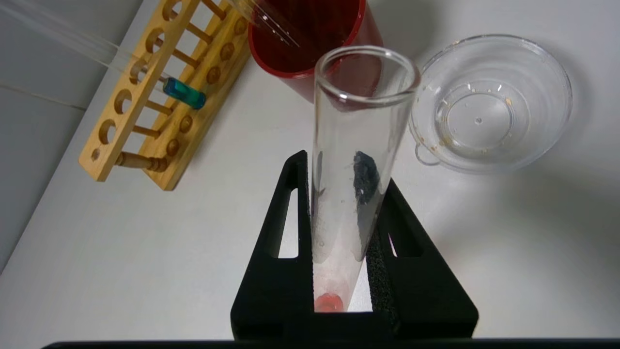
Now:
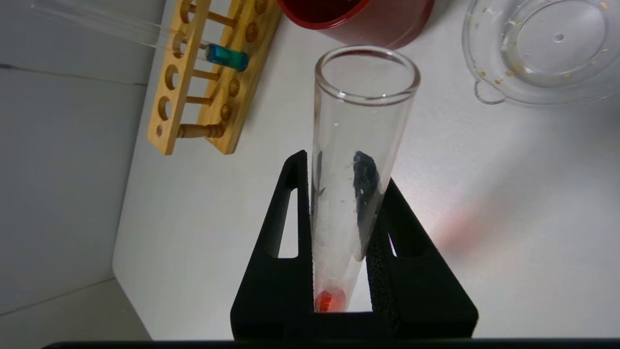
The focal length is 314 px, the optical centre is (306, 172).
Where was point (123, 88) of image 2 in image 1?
[56, 108]
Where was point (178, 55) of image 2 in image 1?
[134, 81]
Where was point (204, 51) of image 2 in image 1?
[162, 83]
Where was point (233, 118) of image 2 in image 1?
[179, 155]
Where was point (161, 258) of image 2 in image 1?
[57, 307]
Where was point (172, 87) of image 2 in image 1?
[121, 112]
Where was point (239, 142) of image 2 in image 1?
[181, 179]
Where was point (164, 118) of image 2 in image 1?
[105, 142]
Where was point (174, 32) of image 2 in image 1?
[135, 58]
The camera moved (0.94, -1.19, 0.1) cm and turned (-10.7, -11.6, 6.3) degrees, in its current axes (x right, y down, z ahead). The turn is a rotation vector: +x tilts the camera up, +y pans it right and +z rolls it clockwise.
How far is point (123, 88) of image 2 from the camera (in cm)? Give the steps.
Match in image 1: (56, 108)
Lens distortion: small
Without the rotation = (56, 108) rotated by (10.7, 11.6, -6.3) degrees = (130, 79)
Shift in y = 79 - 88 = -9 px, too small to triangulate
Depth ~ 46.1 cm
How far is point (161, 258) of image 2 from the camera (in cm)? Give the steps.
Match in image 1: (57, 307)
Lens distortion: small
Without the rotation = (57, 307) rotated by (10.7, 11.6, -6.3) degrees = (168, 249)
Shift in y = 249 - 258 = -9 px, too small to triangulate
Depth ~ 49.8 cm
